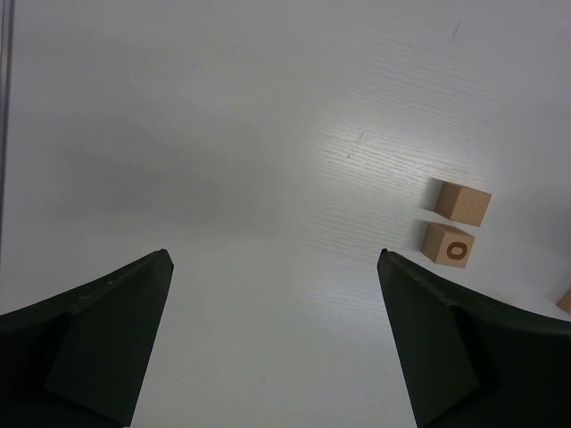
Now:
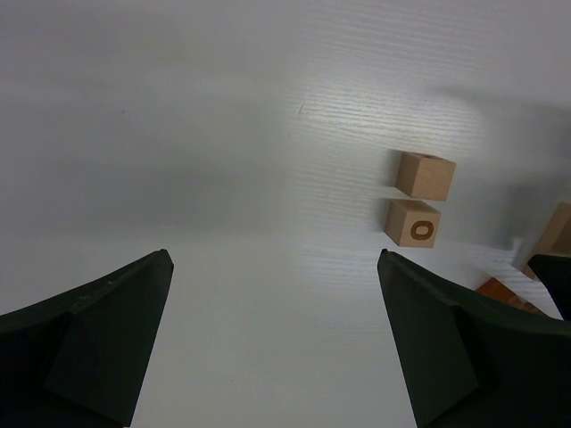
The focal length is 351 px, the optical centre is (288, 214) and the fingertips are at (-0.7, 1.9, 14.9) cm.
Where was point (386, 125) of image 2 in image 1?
[431, 156]
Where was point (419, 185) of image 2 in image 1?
[458, 209]
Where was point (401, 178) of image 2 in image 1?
[440, 204]
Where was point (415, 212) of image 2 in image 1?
[452, 234]
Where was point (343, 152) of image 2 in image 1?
[392, 176]
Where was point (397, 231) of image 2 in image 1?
[434, 249]
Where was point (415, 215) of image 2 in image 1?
[452, 236]
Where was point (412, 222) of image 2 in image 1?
[449, 242]
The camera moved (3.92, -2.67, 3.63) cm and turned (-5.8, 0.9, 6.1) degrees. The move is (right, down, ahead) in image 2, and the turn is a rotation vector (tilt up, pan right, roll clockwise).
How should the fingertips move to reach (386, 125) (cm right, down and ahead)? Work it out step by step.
In image 1: (431, 156)
Lens distortion: small
Corrected for the turn = (431, 156) rotated by (5.8, -0.9, -6.1) degrees = (419, 104)
Parallax in x = 419 − 386 = 33 px
Pixels from centre = 419 − 288 = 131 px
Depth = (focal length × move right − pixels from centre × move ahead) / parallax = (351 × 3.92 − 131 × 3.63) / 33 = (1375.92 − 475.53) / 33 = 900.39 / 33 = 27.3 cm
Right of the camera = (x − centre x) × depth / focal length = (386 − 288) × 27.3 / 351 = 7.6 cm
Down from the camera = (y − centre y) × depth / focal length = (125 − 214) × 27.3 / 351 = -6.9 cm
Offset = (right, down, depth) − fingertips = (7.6, -6.9, 27.3) − (-0.7, 1.9, 14.9) = (8.3, -8.8, 12.4) cm
Would the fingertips close on that exact spot? no
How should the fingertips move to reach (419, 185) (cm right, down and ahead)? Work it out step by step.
In image 1: (458, 209)
Lens distortion: small
Corrected for the turn = (458, 209) rotated by (5.8, -0.9, -6.1) degrees = (449, 156)
Parallax in x = 449 − 419 = 30 px
Pixels from centre = 449 − 288 = 161 px
Depth = (focal length × move right − pixels from centre × move ahead) / parallax = (351 × 3.92 − 161 × 3.63) / 30 = (1375.92 − 584.43) / 30 = 791.49 / 30 = 26.4 cm
Right of the camera = (x − centre x) × depth / focal length = (419 − 288) × 26.4 / 351 = 9.9 cm
Down from the camera = (y − centre y) × depth / focal length = (185 − 214) × 26.4 / 351 = -2.2 cm
Offset = (right, down, depth) − fingertips = (9.9, -2.2, 26.4) − (-0.7, 1.9, 14.9) = (10.6, -4.1, 11.5) cm
Would the fingertips close on that exact spot? no
